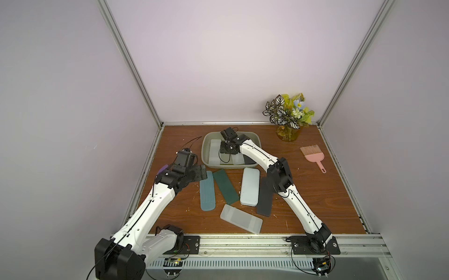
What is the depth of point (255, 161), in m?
0.75
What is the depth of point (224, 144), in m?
0.96
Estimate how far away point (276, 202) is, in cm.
87.4
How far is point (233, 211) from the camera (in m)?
0.83
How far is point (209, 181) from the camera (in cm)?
93.2
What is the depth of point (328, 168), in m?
1.00
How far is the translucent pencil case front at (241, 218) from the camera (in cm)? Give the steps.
Opposite edges: (221, 210), (261, 227)
Physical span ~ 20.2 cm
Apparent span = sqrt((261 - 221)**2 + (227 - 210)**2) = 43 px
Focal length ~ 170 px
Distance = focal length * physical span / apparent span = 170 * 20.2 / 43 = 79.9 cm
